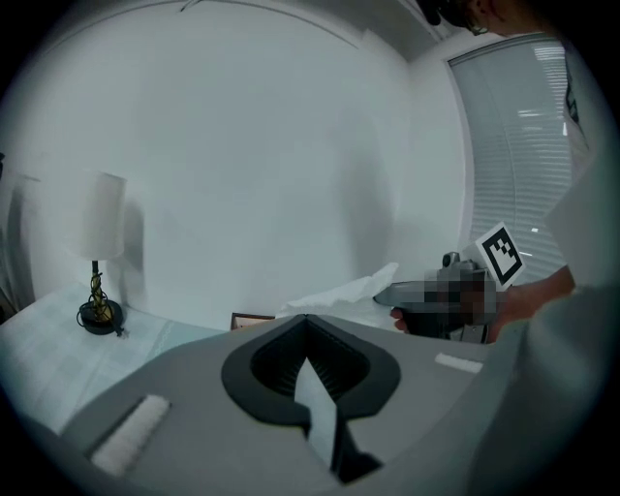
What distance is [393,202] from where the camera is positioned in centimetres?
56.9

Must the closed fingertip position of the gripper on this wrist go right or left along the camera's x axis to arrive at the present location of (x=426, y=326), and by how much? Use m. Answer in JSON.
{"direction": "right", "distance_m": 0.130}

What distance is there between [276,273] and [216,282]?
177 millimetres

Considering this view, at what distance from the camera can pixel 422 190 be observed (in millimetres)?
498

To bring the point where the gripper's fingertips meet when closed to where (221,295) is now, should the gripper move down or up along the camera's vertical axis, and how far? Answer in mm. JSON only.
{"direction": "down", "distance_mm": 91}

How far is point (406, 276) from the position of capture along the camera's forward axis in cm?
51.1

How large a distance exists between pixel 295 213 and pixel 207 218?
0.799ft

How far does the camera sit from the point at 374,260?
22.78 inches

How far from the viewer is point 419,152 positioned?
0.51 meters

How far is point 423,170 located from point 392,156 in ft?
0.49

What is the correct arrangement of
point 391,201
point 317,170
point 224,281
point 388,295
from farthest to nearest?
point 391,201
point 317,170
point 224,281
point 388,295

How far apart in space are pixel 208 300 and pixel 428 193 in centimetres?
87.3

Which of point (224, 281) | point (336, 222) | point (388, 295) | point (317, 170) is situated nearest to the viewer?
point (388, 295)

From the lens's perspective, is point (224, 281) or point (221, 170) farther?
point (224, 281)

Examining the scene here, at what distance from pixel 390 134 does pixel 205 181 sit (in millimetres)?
732

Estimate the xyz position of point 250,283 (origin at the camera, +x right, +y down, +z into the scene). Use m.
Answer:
(-0.177, 0.108, 0.407)

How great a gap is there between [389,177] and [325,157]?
1.014 feet

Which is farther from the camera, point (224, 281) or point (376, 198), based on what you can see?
point (376, 198)

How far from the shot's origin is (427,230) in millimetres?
471

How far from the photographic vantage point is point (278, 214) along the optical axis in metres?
0.40

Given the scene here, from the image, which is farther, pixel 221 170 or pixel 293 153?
pixel 293 153

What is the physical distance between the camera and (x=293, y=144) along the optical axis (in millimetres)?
378

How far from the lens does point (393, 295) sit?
14.7 centimetres

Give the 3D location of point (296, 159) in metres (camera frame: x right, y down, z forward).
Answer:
(-0.039, -0.258, 0.392)

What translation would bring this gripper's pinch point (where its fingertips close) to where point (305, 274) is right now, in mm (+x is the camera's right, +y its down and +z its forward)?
(-23, 38, 362)

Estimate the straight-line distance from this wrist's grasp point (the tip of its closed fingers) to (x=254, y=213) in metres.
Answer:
0.34

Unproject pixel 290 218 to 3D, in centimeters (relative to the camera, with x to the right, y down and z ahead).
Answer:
(-5.9, -8.3, 41.9)
